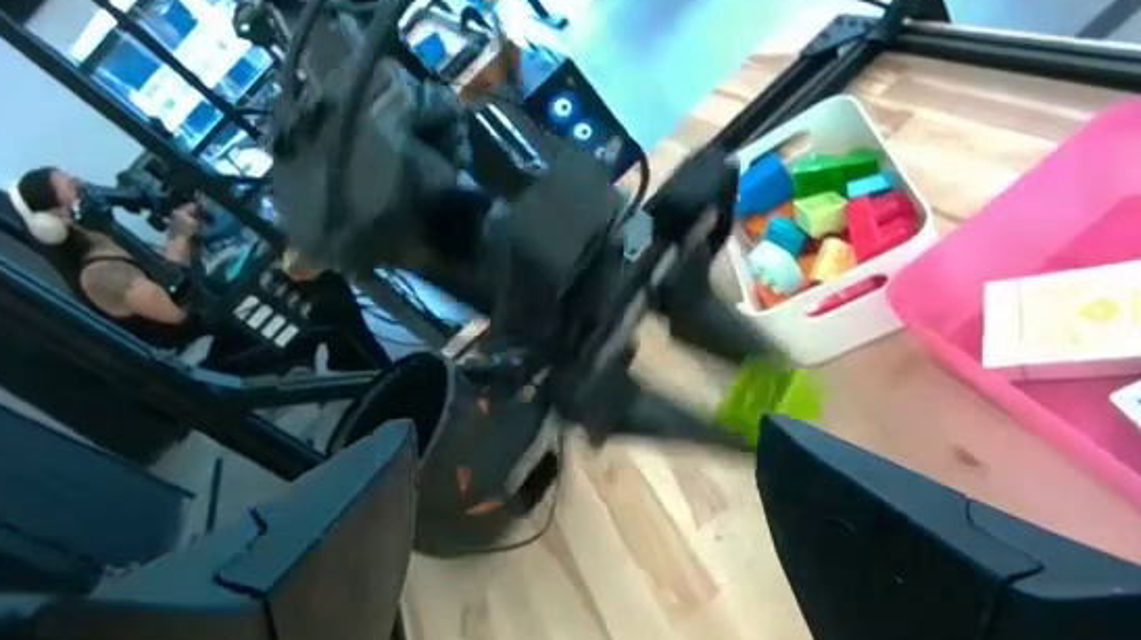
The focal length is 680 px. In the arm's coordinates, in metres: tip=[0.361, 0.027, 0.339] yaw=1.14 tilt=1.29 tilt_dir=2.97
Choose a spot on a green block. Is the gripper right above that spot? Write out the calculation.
Green block: at (774, 388)
Going straight down, the gripper lands: below the picture
Gap right in the picture ≈ -0.010 m
Gap up in the picture ≈ 0.118 m
Picture right, in the arm's axes = (cos(yaw), sin(yaw)) = (cos(1.14), sin(1.14)) = (0.418, 0.909)
Picture up, in the arm's axes = (-sin(yaw), cos(yaw)) = (-0.909, 0.418)
Move = gap right × picture right + gap up × picture up = -0.010 × (0.418, 0.909) + 0.118 × (-0.909, 0.418) = (-0.111, 0.040) m
New position = tip + move = (0.361, 0.027) + (-0.111, 0.040) = (0.250, 0.067) m
Length of the move = √((-0.111)² + 0.040²) = 0.118 m
Lined up (within 0.02 m)? 0.118 ≥ 0.02, so no
